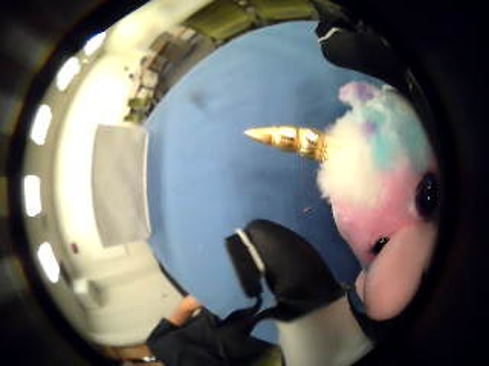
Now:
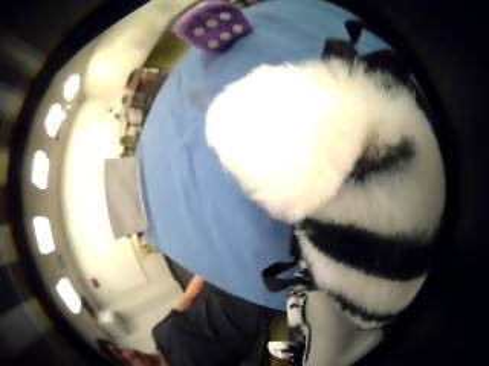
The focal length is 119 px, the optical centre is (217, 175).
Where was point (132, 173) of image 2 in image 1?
[142, 161]
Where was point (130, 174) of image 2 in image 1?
[140, 163]
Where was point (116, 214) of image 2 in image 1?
[113, 221]
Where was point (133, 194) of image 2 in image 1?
[140, 194]
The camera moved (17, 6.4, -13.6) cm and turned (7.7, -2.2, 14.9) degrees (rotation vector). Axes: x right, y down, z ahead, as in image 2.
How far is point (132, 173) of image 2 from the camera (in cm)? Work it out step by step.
Match in image 1: (142, 161)
Lens distortion: too large to triangulate
Depth by eye ≈ 43.6 cm
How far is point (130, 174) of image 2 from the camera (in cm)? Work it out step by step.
Match in image 1: (140, 163)
Lens distortion: too large to triangulate
Depth by eye ≈ 43.2 cm
